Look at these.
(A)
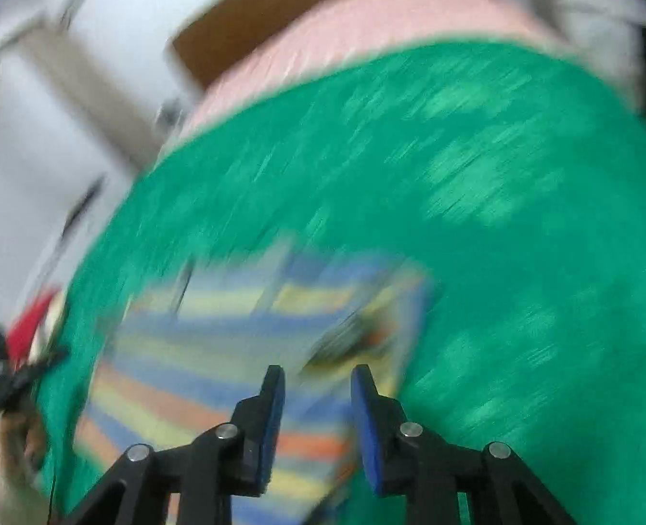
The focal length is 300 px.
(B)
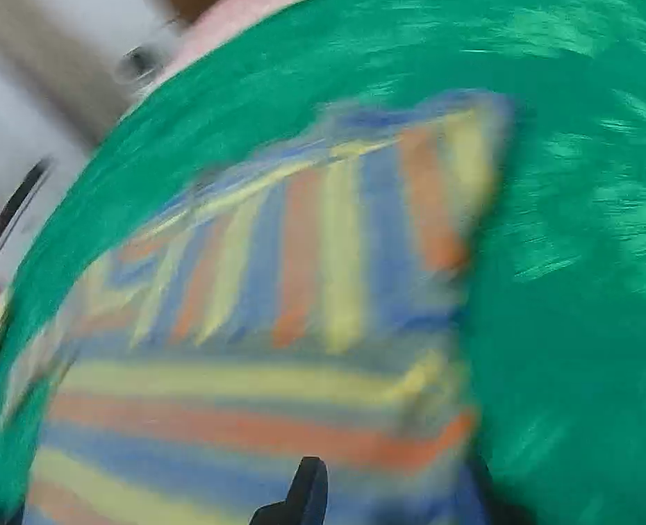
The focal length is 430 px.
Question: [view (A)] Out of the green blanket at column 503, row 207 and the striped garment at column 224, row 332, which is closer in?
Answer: green blanket

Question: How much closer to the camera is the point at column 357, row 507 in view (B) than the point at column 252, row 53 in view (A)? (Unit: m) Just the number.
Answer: 1.141

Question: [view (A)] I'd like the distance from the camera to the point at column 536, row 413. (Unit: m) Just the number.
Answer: 0.109

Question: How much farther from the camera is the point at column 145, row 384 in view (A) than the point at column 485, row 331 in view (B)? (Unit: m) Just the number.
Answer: 0.116

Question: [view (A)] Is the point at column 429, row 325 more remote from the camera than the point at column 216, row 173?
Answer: no

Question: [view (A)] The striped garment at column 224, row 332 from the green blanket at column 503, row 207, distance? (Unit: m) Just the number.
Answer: 0.255

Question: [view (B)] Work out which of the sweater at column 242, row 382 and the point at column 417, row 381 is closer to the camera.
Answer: point at column 417, row 381

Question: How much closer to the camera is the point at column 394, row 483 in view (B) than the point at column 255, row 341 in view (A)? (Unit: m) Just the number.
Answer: 0.100

